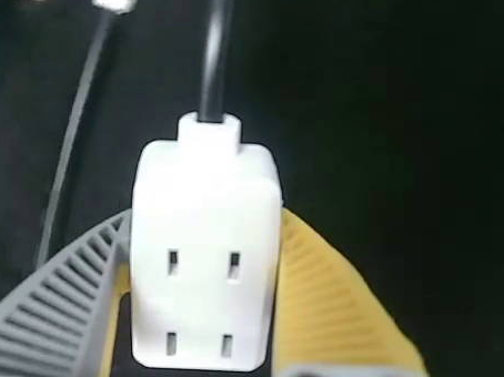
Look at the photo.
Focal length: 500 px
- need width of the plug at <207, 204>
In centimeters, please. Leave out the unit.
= 3.2
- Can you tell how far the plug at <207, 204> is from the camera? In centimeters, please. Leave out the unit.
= 10.5
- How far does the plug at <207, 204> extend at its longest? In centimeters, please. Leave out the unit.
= 5.7
